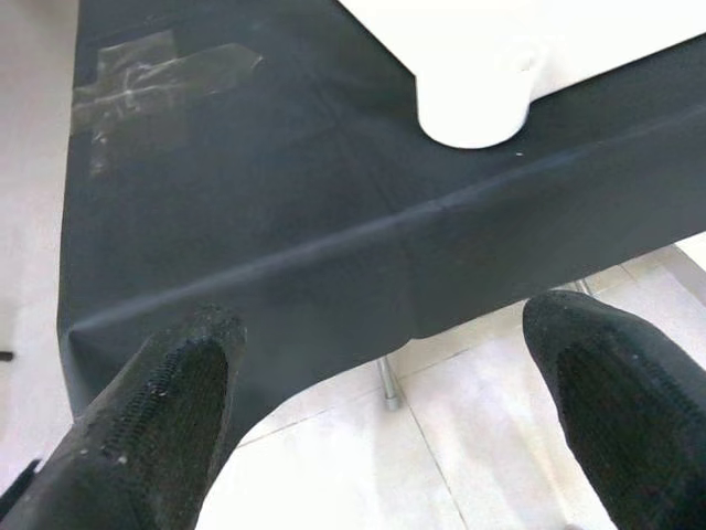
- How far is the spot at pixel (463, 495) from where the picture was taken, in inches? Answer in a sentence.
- From the lens, the spot at pixel (463, 495) is about 30 in away.
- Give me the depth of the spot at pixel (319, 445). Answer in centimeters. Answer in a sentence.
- In this image, the depth of the spot at pixel (319, 445) is roughly 84 cm.
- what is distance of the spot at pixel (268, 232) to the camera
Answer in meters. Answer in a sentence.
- Seen from the camera, the spot at pixel (268, 232) lies at a depth of 0.28 m.
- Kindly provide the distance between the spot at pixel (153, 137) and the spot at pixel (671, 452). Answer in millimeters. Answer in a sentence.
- As the crow flies, the spot at pixel (153, 137) to the spot at pixel (671, 452) is 376 mm.
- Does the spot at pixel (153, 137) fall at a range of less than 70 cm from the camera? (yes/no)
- yes
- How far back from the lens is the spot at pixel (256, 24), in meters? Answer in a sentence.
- From the lens, the spot at pixel (256, 24) is about 0.44 m away.
